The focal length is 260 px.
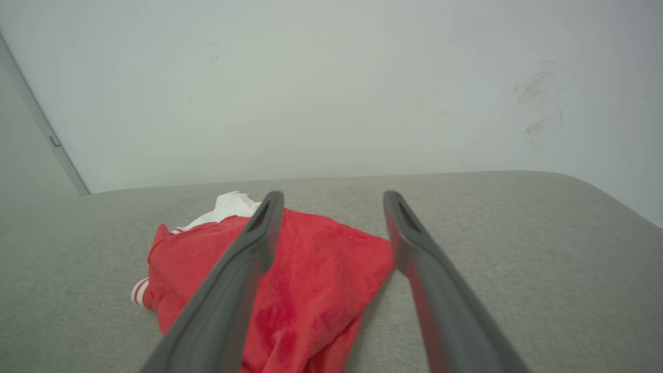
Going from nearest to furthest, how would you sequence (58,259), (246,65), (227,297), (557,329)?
(227,297), (557,329), (58,259), (246,65)

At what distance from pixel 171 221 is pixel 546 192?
581 mm

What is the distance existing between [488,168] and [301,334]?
25.54 inches

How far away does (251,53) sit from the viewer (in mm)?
604

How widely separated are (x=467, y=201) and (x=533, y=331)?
19.7 cm

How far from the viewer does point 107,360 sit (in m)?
0.21

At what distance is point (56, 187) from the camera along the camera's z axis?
2.651ft

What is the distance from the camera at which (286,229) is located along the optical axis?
294mm

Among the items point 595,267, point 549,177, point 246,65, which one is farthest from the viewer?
point 246,65

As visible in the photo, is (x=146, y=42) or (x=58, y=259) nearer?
(x=58, y=259)

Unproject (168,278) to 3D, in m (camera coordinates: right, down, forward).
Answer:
(-0.146, 0.086, 0.225)

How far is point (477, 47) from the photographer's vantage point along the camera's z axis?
0.53 m

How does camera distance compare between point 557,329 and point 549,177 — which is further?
point 549,177

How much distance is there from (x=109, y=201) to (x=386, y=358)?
628 millimetres

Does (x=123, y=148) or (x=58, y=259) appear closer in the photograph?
(x=58, y=259)

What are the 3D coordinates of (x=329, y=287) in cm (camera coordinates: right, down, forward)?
(0.0, 8.6, 20.9)

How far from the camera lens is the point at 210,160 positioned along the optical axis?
29.85 inches

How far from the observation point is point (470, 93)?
0.57 m

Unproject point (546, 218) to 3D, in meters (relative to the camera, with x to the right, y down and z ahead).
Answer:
(0.278, 0.044, 0.315)

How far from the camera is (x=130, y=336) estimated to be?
0.749 ft

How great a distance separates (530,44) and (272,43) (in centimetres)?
55.9

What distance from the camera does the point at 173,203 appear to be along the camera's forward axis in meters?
0.47

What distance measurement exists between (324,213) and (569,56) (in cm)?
61.1
